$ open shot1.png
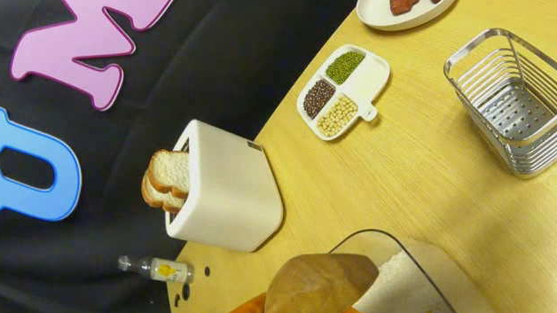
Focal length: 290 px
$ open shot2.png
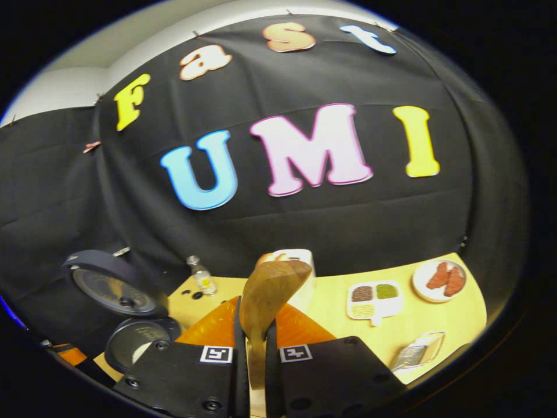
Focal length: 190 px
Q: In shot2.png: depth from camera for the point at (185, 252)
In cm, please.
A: 75
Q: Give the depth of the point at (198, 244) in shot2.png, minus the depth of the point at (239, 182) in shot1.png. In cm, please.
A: 32
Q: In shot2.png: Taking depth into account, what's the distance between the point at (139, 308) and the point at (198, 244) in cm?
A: 46
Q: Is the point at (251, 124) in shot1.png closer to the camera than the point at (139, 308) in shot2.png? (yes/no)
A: no
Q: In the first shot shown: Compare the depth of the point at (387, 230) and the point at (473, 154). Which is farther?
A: point at (387, 230)
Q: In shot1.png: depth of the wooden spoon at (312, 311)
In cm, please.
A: 9
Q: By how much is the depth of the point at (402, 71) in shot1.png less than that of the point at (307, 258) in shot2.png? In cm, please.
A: 14
